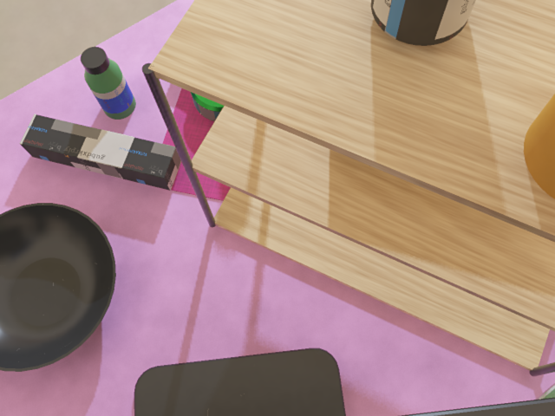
**does the camera sit more than 140 cm from the box at pixel (101,152)**
No

**Which is more close to camera, the spot at pixel (451,117) or the bottle at pixel (107,83)? Answer in a sentence.**
Looking at the spot at pixel (451,117) and the bottle at pixel (107,83), what sits nearer the lens is the spot at pixel (451,117).

**So how far is the spot at pixel (205,344) from the box at pixel (101,152)? Answer in a sentence.**
As the crow flies, the spot at pixel (205,344) to the box at pixel (101,152) is 25.9 cm.

